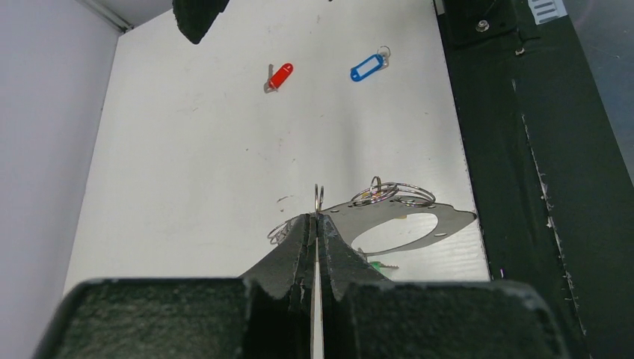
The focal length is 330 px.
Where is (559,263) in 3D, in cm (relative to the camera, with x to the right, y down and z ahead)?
(21.7, 7.3, 29.2)

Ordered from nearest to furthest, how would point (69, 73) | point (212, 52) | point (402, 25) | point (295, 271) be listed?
point (295, 271), point (402, 25), point (212, 52), point (69, 73)

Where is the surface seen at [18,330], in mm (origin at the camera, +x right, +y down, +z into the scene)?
(-501, 243, 531)

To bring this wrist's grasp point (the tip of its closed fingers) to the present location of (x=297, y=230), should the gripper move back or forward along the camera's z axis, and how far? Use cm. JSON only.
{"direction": "back", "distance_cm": 3.0}

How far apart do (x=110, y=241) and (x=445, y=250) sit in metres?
0.558

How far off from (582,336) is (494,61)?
28.9 centimetres

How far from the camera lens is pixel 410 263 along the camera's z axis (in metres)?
0.347

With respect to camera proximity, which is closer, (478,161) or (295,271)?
(295,271)

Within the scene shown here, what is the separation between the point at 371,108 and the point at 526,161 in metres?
0.188

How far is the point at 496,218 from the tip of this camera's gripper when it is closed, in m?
0.250

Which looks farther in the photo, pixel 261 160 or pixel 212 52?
pixel 212 52

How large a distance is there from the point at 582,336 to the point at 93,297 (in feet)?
1.183

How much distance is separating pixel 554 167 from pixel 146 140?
636 millimetres

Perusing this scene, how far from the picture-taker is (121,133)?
653mm

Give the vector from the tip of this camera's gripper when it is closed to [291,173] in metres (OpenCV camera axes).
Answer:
(-0.039, -0.032, 0.297)

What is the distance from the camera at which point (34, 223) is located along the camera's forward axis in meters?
0.570

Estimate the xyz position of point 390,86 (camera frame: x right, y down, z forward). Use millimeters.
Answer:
(90, -125, 420)

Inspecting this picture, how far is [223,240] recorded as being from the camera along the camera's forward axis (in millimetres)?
464

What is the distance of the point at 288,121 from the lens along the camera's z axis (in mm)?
474

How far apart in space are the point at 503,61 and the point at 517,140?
0.322 ft

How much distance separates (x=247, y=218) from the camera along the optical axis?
1.497ft

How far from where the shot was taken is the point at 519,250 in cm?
30.8

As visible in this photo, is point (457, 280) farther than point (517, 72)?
No

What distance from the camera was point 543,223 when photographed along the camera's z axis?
0.306 m

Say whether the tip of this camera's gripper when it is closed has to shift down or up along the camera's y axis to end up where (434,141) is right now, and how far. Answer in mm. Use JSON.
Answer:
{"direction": "up", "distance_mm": 66}

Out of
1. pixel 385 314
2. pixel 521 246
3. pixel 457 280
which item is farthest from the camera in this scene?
pixel 457 280

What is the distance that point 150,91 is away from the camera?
2.139ft
